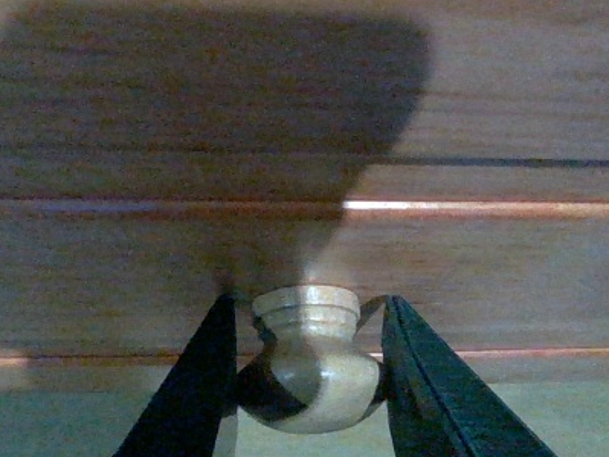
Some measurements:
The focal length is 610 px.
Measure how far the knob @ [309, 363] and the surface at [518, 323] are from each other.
Around 4.5 centimeters.
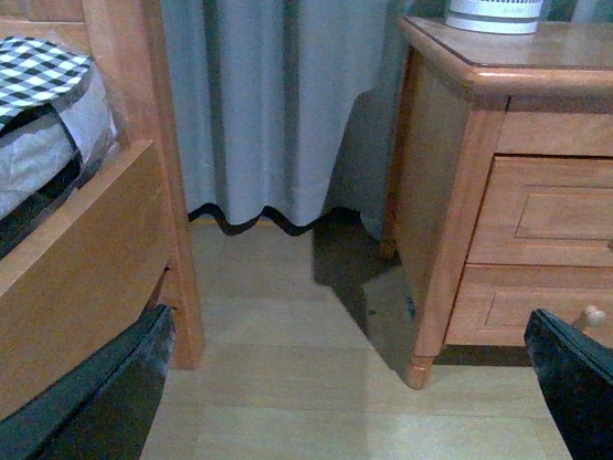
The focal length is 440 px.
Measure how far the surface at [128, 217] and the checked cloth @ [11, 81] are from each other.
Around 15.0 centimeters.
